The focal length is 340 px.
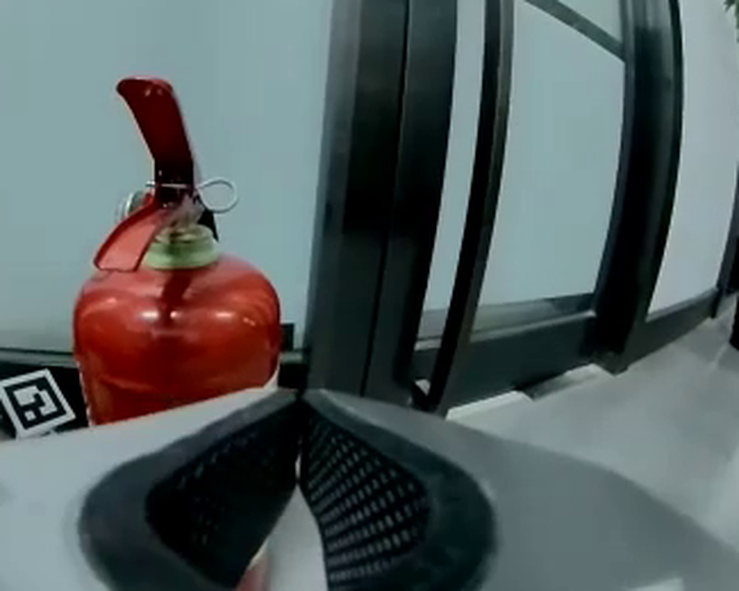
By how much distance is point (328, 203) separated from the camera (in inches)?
15.24

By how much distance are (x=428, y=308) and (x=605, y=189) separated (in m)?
0.587

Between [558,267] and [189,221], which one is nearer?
[189,221]

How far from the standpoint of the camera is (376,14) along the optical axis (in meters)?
0.393

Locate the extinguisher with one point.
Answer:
(176, 328)

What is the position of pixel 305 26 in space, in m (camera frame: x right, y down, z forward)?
(-0.074, -0.362, 0.369)

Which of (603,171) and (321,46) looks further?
(603,171)

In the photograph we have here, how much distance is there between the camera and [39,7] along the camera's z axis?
8.12 inches

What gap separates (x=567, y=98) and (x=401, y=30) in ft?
1.431

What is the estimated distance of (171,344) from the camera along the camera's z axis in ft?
0.504

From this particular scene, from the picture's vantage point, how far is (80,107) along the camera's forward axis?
28.7 cm

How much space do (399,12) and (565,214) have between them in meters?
0.566

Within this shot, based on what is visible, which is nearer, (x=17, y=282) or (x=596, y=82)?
(x=17, y=282)

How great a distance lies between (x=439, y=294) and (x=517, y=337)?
278 mm

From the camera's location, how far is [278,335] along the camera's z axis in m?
0.213

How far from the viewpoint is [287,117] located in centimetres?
40.9

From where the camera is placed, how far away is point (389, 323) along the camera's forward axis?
599 millimetres

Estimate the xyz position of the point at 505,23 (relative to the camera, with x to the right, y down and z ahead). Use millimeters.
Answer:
(219, -379, 400)
